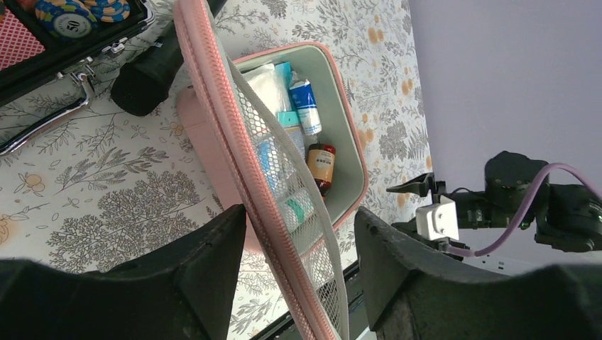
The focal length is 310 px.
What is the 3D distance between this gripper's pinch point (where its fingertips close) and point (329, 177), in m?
0.345

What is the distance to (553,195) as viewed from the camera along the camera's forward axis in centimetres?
39.3

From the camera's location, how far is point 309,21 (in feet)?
1.824

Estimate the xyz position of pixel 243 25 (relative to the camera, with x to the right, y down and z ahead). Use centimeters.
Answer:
(-8.7, -21.9, 44.7)

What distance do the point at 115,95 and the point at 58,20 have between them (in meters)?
0.073

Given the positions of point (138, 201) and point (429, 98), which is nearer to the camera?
point (138, 201)

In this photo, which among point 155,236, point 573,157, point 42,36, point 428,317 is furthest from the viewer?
point 573,157

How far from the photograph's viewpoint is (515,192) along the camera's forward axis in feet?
1.291

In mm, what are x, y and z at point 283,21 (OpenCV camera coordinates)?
(-32, -254, 508)

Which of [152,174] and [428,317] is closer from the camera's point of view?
[428,317]

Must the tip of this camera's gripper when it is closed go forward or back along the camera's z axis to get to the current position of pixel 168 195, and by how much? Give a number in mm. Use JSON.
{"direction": "forward", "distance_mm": 205}

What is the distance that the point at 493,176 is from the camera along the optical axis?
0.400 m

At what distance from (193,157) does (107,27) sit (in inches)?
6.25

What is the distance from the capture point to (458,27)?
2.719 feet

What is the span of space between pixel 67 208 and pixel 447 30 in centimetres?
94.9

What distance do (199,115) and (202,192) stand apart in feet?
0.329

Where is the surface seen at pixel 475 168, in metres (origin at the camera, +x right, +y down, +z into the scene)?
(0.496, -0.014, 0.871)

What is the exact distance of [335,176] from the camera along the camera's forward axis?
52.4 centimetres

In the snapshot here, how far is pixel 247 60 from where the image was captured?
13.77 inches

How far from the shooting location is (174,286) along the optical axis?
0.068m

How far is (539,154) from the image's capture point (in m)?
0.765

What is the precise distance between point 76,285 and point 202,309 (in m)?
0.049

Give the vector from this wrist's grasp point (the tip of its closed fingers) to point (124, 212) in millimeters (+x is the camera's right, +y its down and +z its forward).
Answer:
(-186, 23, 171)

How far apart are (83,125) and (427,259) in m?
0.338

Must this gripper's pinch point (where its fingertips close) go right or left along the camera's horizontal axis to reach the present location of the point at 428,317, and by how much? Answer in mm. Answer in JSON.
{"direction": "right", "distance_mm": 28}

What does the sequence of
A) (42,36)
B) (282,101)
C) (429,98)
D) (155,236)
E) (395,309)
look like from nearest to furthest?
(395,309), (42,36), (155,236), (282,101), (429,98)

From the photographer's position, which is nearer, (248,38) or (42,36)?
(42,36)
